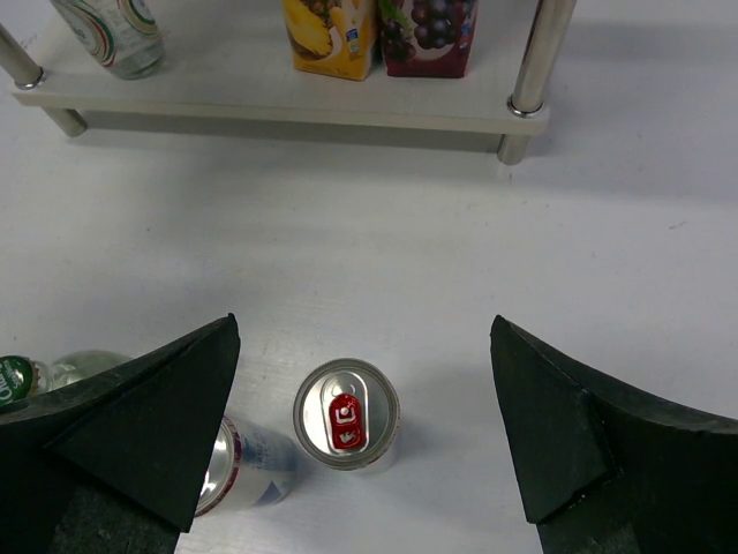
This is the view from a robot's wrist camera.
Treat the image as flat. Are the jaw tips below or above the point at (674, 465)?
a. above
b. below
a

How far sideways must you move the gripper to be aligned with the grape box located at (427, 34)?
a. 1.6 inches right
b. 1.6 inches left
a

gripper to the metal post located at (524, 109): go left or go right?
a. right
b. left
a

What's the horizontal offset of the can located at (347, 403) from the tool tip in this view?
0.4 inches left

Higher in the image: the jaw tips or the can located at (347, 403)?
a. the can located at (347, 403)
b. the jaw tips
b

